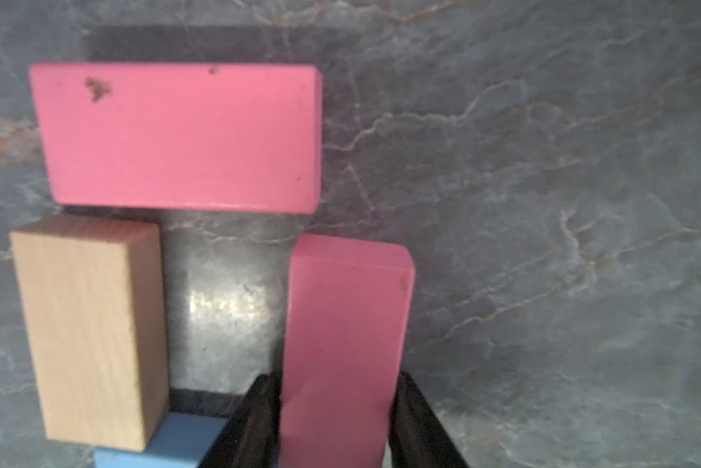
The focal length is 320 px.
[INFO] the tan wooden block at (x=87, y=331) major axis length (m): 0.06
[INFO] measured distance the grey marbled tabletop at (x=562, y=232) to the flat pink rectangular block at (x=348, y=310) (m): 0.06
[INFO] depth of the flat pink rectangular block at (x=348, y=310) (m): 0.08
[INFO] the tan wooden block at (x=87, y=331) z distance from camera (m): 0.08
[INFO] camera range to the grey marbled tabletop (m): 0.08
